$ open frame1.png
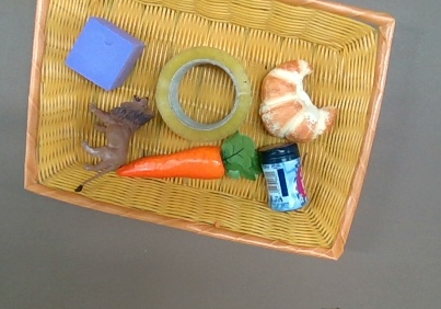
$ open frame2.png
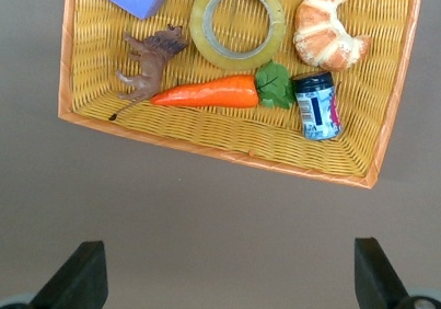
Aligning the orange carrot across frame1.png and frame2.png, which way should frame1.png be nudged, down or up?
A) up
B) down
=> A
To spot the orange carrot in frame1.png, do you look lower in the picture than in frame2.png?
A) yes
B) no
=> A
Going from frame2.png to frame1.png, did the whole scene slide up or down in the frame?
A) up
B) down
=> B
